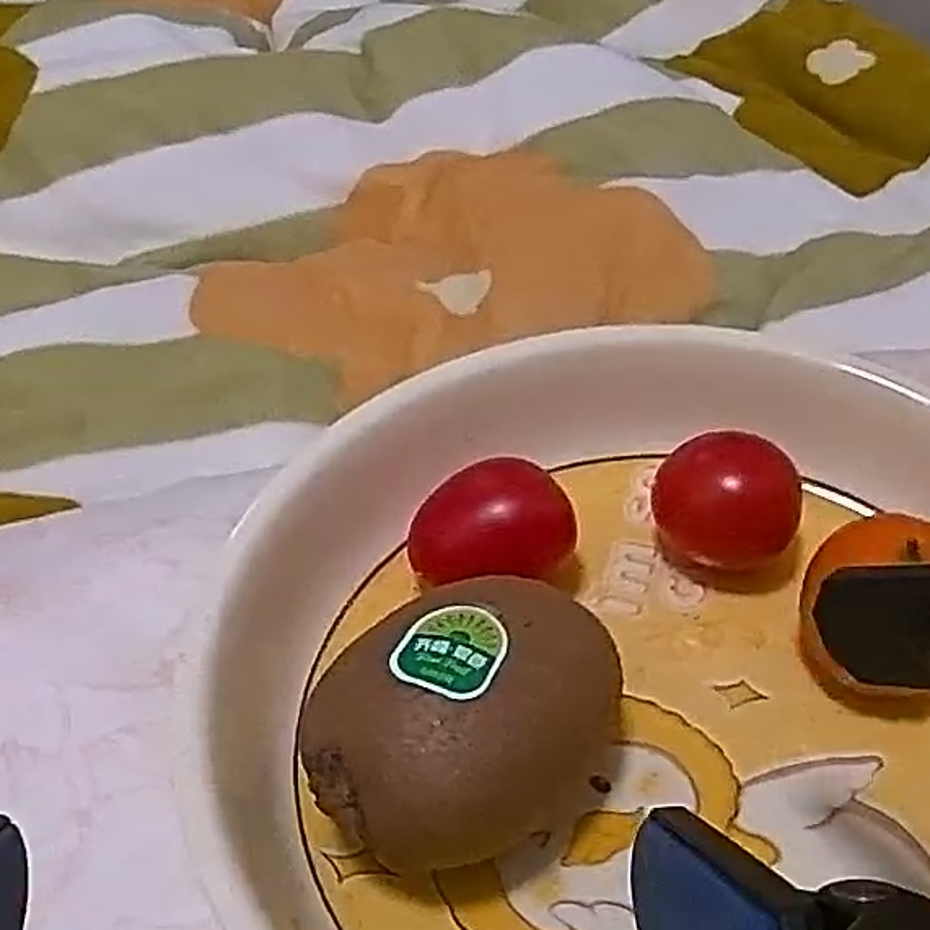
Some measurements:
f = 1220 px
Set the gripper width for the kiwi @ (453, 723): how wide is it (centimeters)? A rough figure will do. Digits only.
6
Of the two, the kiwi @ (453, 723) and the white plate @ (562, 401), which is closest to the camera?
kiwi
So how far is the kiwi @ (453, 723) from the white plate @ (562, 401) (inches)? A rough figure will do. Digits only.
4
